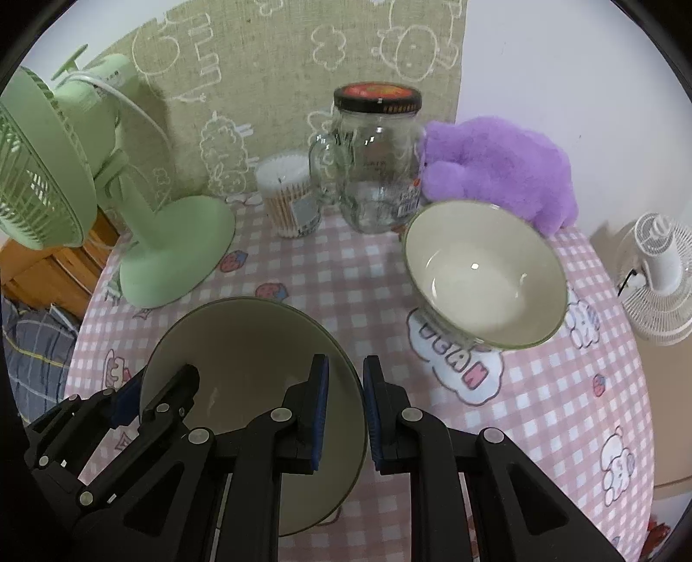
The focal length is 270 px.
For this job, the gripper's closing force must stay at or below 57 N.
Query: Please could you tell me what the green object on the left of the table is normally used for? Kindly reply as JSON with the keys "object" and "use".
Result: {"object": "fan", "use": "blowing air to keep people cool"}
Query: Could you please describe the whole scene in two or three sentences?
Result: A black gripper is positioned at a pale bowl above a table covered with a pink and white checked cloth. Another pale bowl, a clear glass jar with a dark-rimmed lid, a container of cotton-swab-like sticks, a purple plush toy and a green fan are also on the table. A white fan is visible off to the right.
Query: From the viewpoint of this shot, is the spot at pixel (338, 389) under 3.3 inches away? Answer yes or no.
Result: no
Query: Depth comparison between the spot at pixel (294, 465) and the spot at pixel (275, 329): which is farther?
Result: the spot at pixel (275, 329)
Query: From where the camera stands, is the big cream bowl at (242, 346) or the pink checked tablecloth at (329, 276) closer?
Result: the big cream bowl
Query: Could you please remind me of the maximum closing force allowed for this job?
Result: The maximum closing force allowed is 57 N.
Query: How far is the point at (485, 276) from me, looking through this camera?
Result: 8.1 inches
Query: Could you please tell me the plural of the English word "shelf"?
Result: Shelves
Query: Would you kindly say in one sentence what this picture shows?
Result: The picture shows a black gripper at a pale bowl on a table with a checked cloth, with a second bowl and several household items around it.
